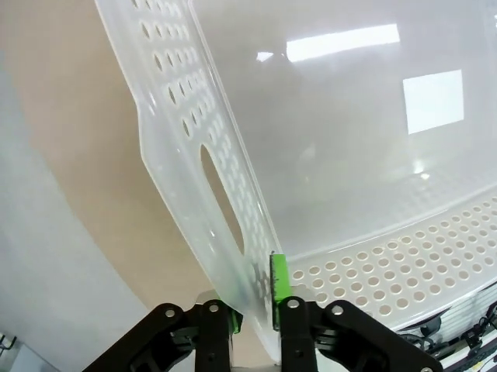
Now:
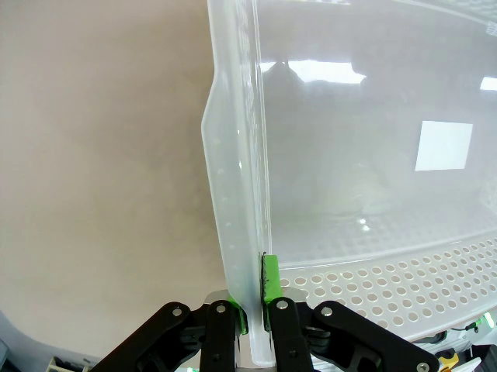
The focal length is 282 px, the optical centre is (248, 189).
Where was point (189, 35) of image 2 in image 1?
out of view
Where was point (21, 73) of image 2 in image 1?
out of view
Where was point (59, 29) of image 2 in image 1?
out of view
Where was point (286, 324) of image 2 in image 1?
on the gripper
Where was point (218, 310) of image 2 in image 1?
on the gripper
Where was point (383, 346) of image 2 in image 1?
on the gripper
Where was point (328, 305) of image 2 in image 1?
on the gripper
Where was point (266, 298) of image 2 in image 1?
on the gripper
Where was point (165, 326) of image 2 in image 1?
on the gripper
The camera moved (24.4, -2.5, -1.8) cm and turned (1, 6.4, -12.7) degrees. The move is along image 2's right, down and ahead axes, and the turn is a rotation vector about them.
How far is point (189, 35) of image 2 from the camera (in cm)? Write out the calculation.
In image 1: out of view, so can't triangulate
Estimated depth ~ 13.4 cm
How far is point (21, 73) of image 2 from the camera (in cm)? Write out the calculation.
In image 1: out of view, so can't triangulate
Estimated depth ~ 13.6 cm
